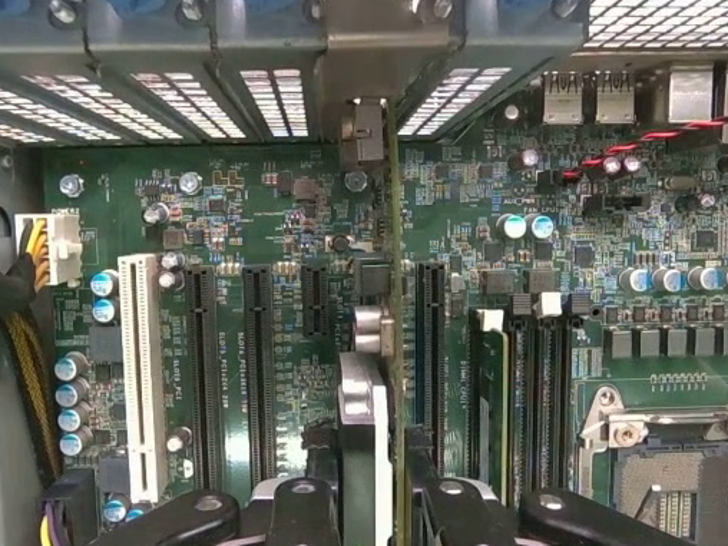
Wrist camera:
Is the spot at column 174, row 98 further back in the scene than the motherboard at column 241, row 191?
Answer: no
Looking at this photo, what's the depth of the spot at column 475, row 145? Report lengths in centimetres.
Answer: 20.3
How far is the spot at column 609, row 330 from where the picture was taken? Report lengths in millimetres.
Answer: 209
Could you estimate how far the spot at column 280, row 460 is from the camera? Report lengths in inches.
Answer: 8.2
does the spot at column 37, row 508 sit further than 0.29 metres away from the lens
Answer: no
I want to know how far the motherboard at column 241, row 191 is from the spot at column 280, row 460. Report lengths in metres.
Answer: 0.100
